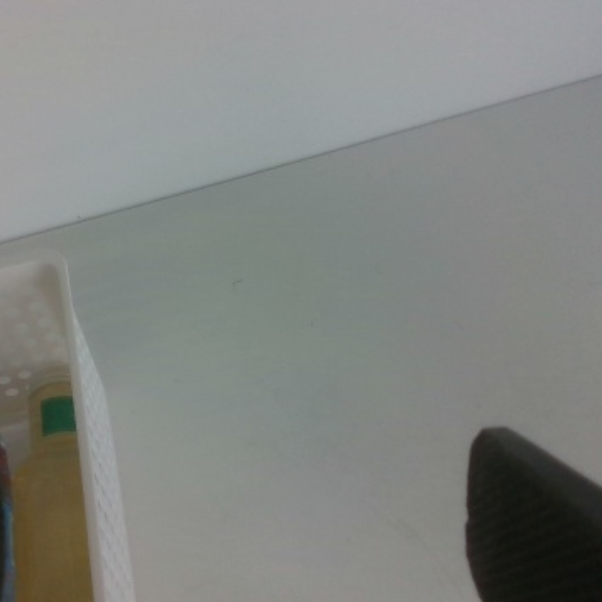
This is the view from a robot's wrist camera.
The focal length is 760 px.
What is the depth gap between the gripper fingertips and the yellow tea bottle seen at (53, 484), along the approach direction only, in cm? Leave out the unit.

30.3

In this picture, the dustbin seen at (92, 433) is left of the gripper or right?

left

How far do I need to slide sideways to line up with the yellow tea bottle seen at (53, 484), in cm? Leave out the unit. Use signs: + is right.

-10.6

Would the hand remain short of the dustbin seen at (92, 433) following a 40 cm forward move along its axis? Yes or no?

no

